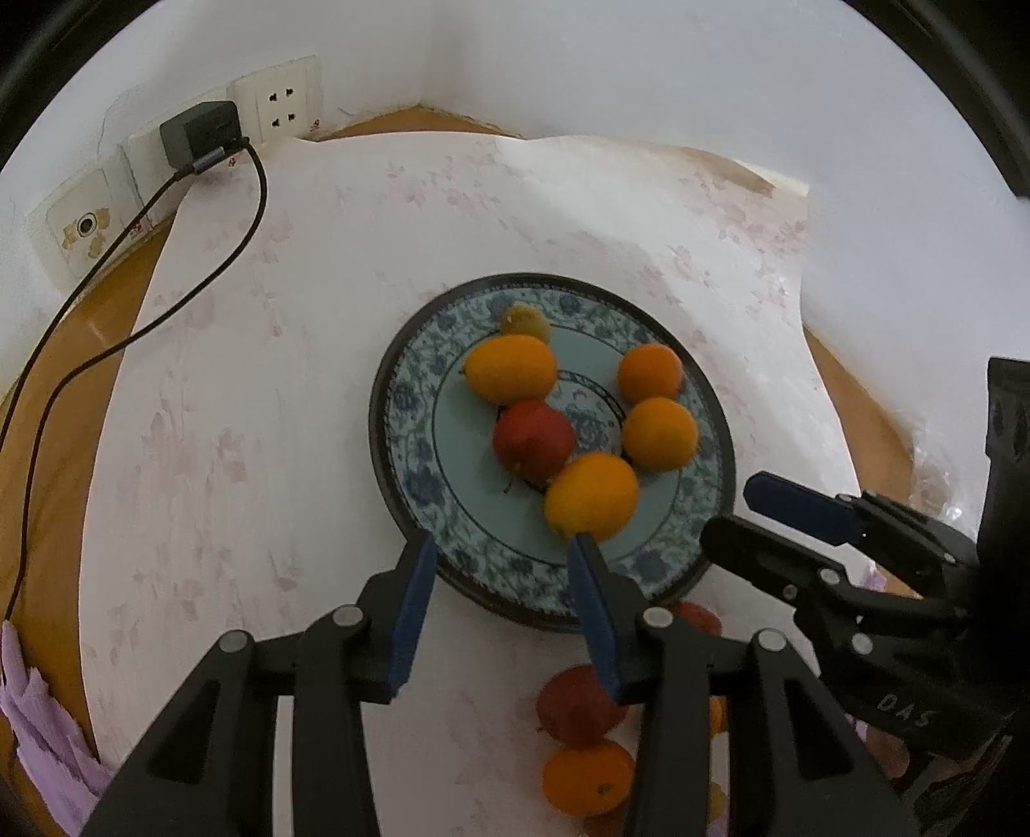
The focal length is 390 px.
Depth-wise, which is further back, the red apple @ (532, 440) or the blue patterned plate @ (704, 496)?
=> I'd go with the blue patterned plate.
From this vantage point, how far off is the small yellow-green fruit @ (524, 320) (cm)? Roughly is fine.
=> Maybe 18 centimetres.
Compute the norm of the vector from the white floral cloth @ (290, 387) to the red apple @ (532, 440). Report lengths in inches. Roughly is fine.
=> The distance is about 4 inches.
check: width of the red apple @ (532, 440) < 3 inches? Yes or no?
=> Yes.
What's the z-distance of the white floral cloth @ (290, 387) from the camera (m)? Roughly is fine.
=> Looks like 0.16 metres.
